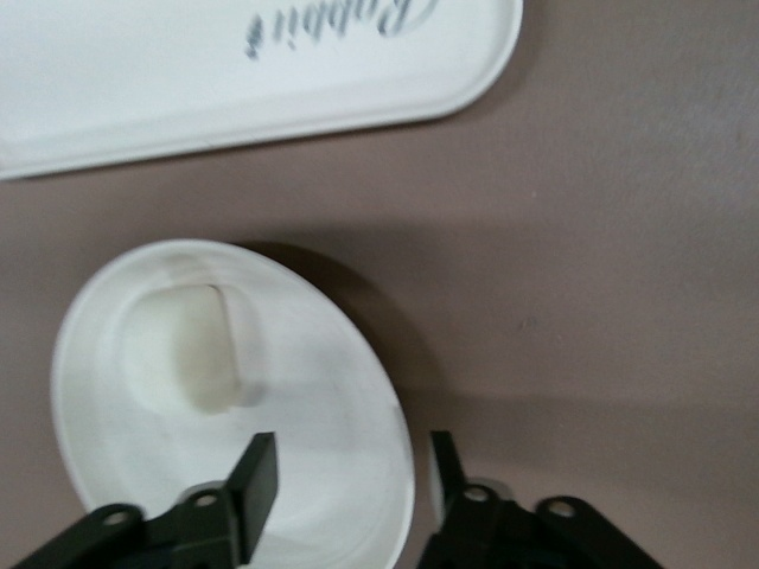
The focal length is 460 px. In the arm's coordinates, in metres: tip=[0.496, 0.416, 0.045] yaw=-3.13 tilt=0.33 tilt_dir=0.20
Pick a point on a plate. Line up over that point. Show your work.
Plate: at (317, 388)
Where the gripper would land: (381, 413)
Gap right in the image ≈ -0.030 m
Gap up in the image ≈ 0.007 m
Image right, in the arm's axes = (cos(yaw), sin(yaw)) = (cos(-3.13), sin(-3.13)) = (-1.000, -0.012)
Image up, in the arm's axes = (-sin(yaw), cos(yaw)) = (0.012, -1.000)
Move = gap right × image right + gap up × image up = -0.030 × (-1.000, -0.012) + 0.007 × (0.012, -1.000) = (0.030, -0.007) m
Goal = tip + move = (0.496, 0.416) + (0.030, -0.007) = (0.526, 0.409) m
Distance to move = √(0.030² + (-0.007)²) = 0.031 m
Lined up to begin with (within 0.02 m)? 0.031 ≥ 0.02, so no
